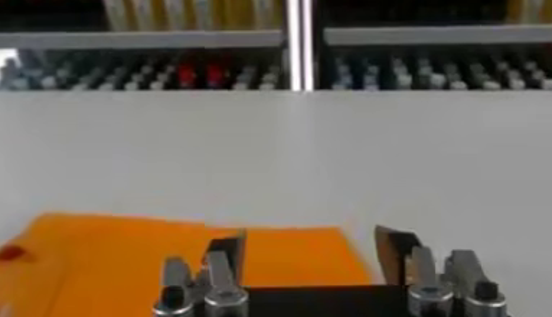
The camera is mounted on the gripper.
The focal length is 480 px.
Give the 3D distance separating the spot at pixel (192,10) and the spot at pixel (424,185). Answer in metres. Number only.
0.867
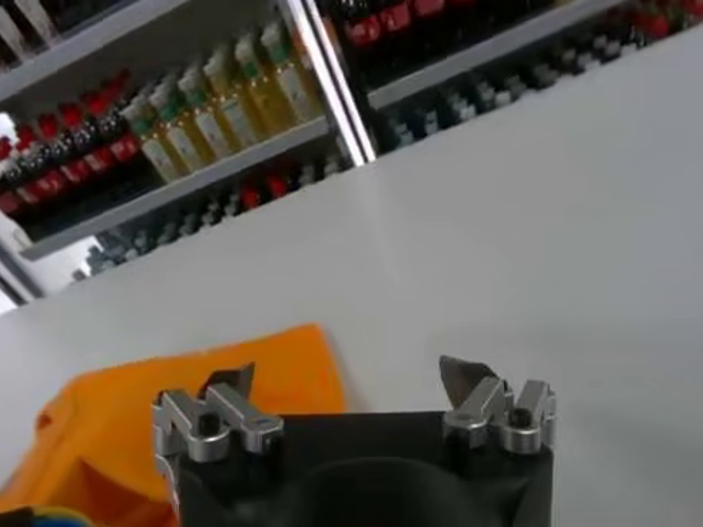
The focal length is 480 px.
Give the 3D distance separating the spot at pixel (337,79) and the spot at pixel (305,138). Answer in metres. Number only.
0.201
